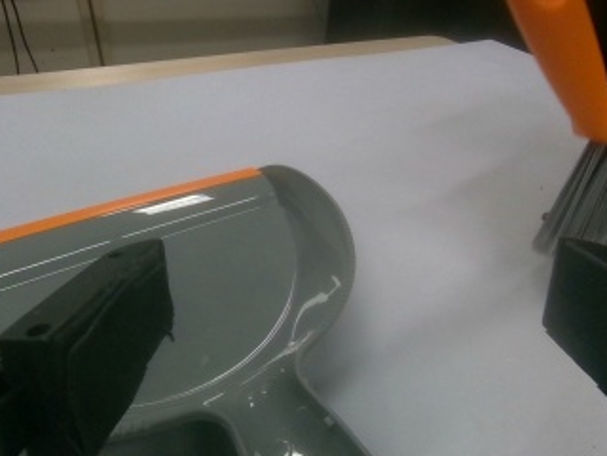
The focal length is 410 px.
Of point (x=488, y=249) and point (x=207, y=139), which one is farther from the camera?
Farther: point (x=207, y=139)
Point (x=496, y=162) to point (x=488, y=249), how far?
About 11.3 centimeters, straight-line.
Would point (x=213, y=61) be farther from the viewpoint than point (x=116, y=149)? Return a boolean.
True
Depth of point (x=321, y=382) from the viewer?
About 16.0 centimeters.
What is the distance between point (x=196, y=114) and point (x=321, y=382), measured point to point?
Roughly 23.8 centimeters in a straight line.
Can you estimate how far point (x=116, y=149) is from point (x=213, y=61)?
approx 24.5 centimeters
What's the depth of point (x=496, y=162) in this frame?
That's 31.6 centimeters.
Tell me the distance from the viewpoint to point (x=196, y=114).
I'd estimate 32.3 centimeters.
